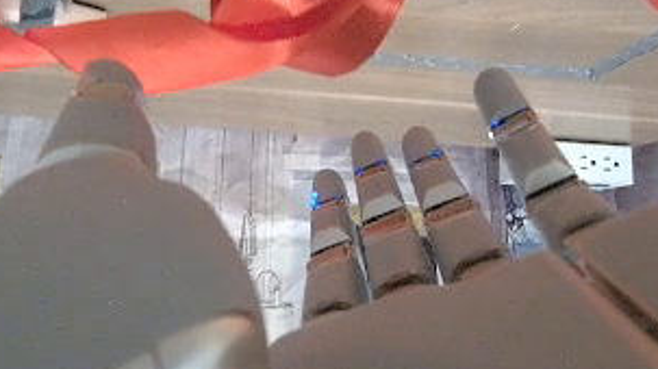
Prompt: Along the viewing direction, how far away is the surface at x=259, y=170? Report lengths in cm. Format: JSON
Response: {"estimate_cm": 61.7}

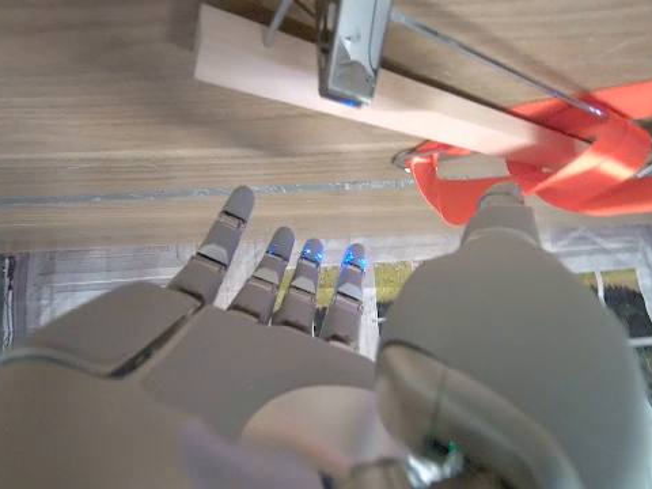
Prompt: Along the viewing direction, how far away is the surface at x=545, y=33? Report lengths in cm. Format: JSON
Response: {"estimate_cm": 14.3}

